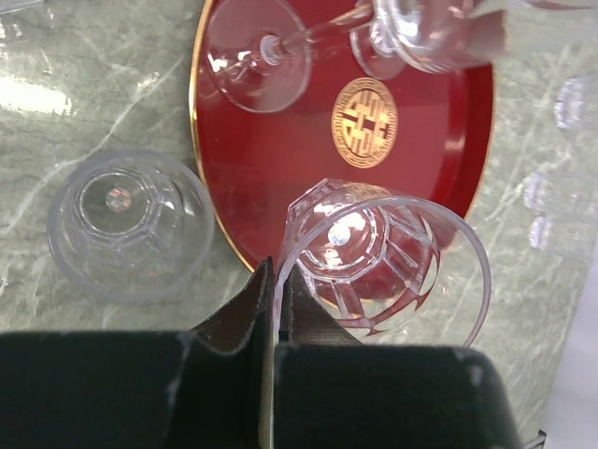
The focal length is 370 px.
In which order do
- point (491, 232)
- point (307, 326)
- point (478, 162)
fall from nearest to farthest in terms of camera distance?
point (307, 326) → point (478, 162) → point (491, 232)

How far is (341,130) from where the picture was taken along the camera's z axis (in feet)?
0.926

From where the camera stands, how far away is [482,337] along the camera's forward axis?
1.628 feet

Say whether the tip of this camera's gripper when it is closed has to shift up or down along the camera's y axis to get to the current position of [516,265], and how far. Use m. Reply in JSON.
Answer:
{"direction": "down", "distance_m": 0.036}

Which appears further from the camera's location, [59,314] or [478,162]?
[478,162]

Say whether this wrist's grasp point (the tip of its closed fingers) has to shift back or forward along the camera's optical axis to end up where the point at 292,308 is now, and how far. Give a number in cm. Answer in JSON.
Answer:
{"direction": "back", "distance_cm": 5.5}

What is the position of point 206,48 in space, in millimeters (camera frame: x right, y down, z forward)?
(-53, -102, 208)

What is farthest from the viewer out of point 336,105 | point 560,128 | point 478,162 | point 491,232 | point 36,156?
point 560,128

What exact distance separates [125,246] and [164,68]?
105mm

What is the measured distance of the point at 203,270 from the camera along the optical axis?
0.807ft

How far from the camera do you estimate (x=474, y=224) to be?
0.426 meters

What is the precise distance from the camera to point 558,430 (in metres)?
0.733

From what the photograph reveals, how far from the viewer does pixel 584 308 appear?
70.3 cm

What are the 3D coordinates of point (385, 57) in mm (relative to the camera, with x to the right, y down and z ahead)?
(69, -134, 287)

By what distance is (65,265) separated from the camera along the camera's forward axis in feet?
0.654

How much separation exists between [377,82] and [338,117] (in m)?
0.048

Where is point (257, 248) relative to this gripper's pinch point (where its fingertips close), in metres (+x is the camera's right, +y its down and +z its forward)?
(-0.022, -0.003, 0.109)

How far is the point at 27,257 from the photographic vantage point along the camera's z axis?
0.618 ft

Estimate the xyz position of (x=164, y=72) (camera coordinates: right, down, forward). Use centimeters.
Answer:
(-7.6, -8.8, 20.7)

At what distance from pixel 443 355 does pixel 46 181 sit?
0.213 metres

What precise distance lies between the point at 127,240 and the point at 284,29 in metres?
0.165

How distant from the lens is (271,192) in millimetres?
258

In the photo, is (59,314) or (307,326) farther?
(59,314)

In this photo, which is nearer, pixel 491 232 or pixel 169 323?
pixel 169 323

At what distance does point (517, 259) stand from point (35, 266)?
55.0 cm

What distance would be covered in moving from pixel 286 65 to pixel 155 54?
8.2cm

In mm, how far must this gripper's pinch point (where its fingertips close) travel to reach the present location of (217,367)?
106
